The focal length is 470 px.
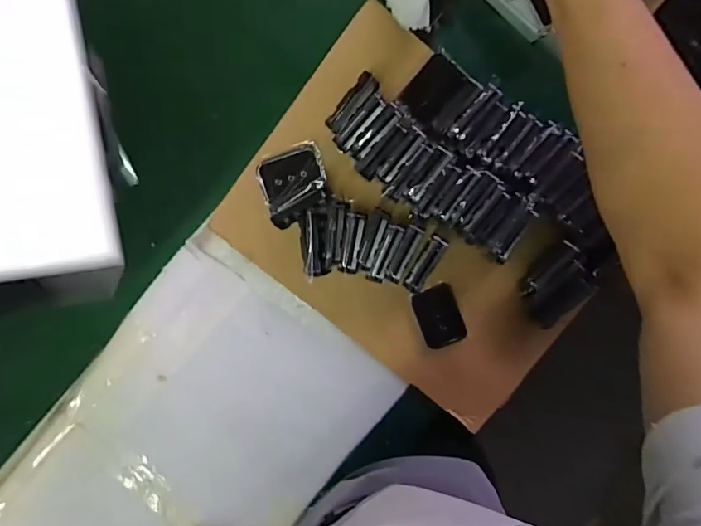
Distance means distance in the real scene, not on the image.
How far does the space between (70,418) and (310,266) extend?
459 millimetres

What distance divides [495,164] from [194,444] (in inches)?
23.59

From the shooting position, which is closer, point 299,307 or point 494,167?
point 494,167

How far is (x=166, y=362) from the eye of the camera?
701 mm

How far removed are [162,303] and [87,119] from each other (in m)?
0.42

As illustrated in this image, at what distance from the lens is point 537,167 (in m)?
0.59

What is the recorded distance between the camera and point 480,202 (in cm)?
59.6

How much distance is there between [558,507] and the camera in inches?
31.12

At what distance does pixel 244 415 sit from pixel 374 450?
0.21 meters

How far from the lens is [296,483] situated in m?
0.71

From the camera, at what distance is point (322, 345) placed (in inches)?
27.20

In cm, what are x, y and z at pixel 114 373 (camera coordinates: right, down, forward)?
(-35.5, 16.7, 70.2)

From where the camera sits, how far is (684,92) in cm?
27.5

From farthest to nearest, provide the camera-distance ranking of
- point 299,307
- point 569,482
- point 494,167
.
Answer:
1. point 569,482
2. point 299,307
3. point 494,167

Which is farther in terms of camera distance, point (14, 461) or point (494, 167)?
point (14, 461)

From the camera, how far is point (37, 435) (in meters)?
0.72

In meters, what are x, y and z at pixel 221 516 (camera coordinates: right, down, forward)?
(-0.200, 0.393, 0.724)

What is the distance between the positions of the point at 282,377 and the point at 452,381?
0.25m

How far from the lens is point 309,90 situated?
63.2 centimetres

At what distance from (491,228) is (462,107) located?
0.511 feet

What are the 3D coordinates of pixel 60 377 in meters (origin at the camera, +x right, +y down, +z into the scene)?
(-0.541, 0.212, 0.867)

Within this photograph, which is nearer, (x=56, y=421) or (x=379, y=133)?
(x=379, y=133)

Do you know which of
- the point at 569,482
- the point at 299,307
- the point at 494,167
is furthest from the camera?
the point at 569,482
